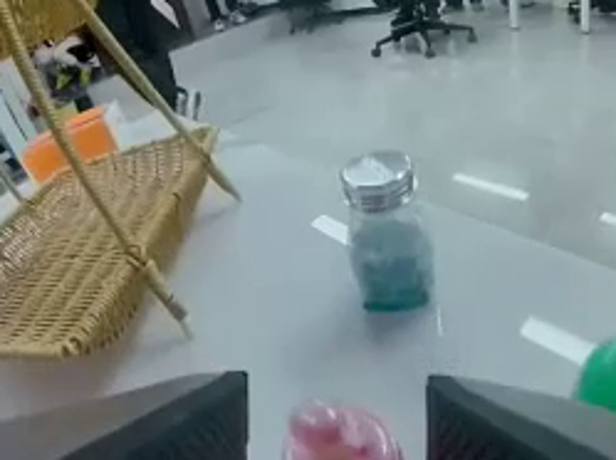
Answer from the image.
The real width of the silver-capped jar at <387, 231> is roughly 3.4 centimetres.
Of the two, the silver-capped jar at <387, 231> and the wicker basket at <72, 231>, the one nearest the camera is the silver-capped jar.
